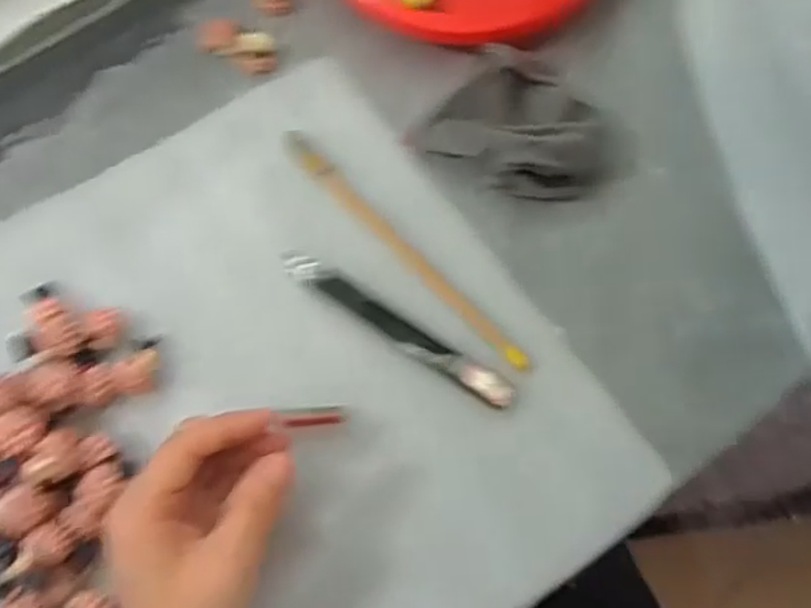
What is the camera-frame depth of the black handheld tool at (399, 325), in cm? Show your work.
Edge pixels: (289, 257), (514, 403)
Real span parallel to the image plane: about 14.1 cm
Span in the image = sqrt((514 - 289)^2 + (403 - 257)^2) = 268 px
Focal length: about 770 px
Distance = focal length * real span / span in the image = 770 * 14.1 / 268 = 40.5 cm
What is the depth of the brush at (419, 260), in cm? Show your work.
Edge pixels: (286, 133), (528, 372)
Real span parallel to the image plane: about 18.4 cm
Span in the image = sqrt((528 - 286)^2 + (372 - 133)^2) = 340 px
Distance = focal length * real span / span in the image = 770 * 18.4 / 340 = 41.7 cm
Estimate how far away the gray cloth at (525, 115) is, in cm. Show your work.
Edge pixels: (460, 84), (587, 196)
Real span parallel to the image plane: about 9.3 cm
Span in the image = sqrt((587 - 460)^2 + (196 - 84)^2) = 169 px
Distance = focal length * real span / span in the image = 770 * 9.3 / 169 = 42.4 cm
